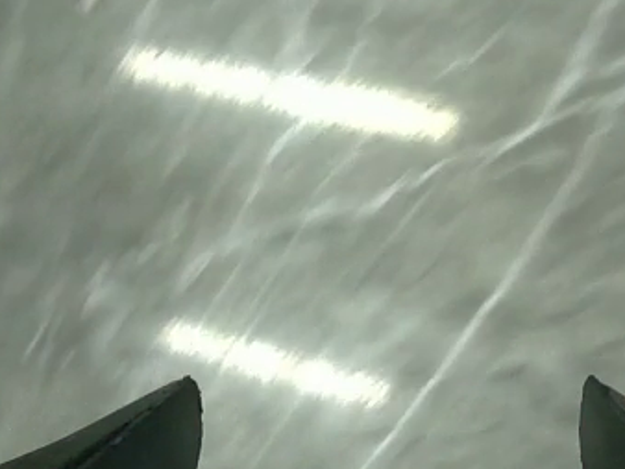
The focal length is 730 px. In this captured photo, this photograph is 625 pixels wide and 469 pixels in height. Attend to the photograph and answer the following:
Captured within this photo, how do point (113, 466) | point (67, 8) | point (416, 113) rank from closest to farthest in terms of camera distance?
1. point (113, 466)
2. point (416, 113)
3. point (67, 8)

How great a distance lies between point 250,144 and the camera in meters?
0.31

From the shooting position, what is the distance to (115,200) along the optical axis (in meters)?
0.33

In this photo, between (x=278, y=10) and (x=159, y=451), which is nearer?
(x=159, y=451)

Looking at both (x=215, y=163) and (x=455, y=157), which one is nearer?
(x=455, y=157)

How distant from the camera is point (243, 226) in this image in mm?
313

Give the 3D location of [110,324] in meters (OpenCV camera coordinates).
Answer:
(-0.090, 0.041, 0.338)

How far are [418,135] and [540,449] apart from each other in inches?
5.23

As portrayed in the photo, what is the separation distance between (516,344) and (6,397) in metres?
0.24

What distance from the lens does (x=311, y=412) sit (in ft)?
1.00

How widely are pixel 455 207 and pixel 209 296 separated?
0.370 feet

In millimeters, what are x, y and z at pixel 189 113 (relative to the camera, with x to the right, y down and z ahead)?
(-50, -50, 319)

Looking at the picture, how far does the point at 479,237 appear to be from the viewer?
10.94 inches

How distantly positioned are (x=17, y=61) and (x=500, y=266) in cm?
23.0

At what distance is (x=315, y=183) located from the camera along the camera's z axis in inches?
11.84

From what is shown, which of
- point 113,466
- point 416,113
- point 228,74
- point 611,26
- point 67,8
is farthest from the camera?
point 67,8

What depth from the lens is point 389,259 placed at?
0.29 meters

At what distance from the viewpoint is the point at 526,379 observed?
27.3cm

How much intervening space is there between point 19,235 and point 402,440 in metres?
0.20

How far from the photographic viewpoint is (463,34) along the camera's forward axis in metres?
0.28

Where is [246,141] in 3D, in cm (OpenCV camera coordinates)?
(-2.6, -3.8, 31.0)

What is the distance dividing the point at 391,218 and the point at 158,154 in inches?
4.15

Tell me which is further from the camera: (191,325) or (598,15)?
(191,325)
